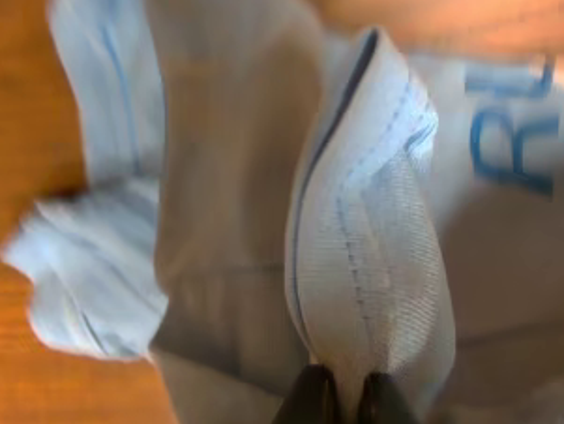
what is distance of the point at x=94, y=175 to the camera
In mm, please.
Its depth is about 247 mm.
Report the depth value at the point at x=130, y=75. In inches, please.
Looks like 9 in.
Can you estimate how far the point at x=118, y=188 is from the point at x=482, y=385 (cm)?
roughly 16 cm
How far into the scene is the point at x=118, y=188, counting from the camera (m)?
Somewhere near 0.24 m.
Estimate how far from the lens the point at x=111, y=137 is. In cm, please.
Around 24 cm.
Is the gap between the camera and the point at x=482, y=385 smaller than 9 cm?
no
